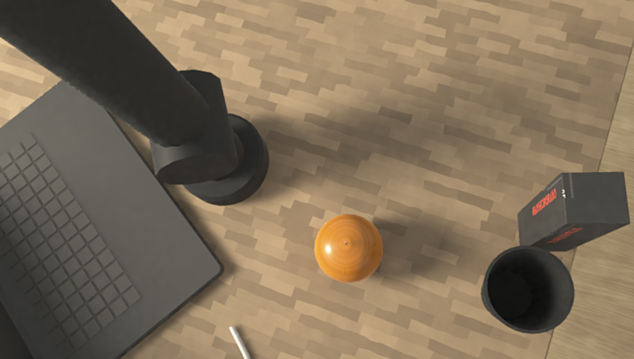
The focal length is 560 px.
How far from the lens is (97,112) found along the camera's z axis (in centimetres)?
70.8

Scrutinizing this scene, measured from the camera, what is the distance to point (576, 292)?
1.37 m

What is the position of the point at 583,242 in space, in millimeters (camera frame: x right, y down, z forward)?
(254, 60, 535)

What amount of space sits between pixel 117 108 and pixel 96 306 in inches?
12.39

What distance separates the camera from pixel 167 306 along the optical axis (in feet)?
2.08

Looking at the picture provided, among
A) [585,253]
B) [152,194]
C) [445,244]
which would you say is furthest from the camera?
[585,253]

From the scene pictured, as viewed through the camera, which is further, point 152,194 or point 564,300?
point 152,194

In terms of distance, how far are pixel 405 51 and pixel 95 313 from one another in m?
0.48

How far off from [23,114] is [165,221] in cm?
24.8

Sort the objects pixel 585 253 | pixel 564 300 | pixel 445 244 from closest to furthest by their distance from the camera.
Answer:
pixel 564 300 < pixel 445 244 < pixel 585 253

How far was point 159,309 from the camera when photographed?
24.96 inches

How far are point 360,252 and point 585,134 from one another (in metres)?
0.29

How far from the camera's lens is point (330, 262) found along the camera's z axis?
573 millimetres

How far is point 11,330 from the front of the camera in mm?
638

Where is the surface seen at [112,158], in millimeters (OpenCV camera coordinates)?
(-251, -25, 689)

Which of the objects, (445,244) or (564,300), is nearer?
(564,300)

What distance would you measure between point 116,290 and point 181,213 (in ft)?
0.37

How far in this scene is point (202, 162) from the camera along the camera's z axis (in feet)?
1.75

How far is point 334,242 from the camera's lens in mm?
571

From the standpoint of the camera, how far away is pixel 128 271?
0.65m

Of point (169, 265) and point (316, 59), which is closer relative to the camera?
point (169, 265)

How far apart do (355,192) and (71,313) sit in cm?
35.5

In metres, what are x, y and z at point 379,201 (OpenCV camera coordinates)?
(0.071, 0.025, 0.642)
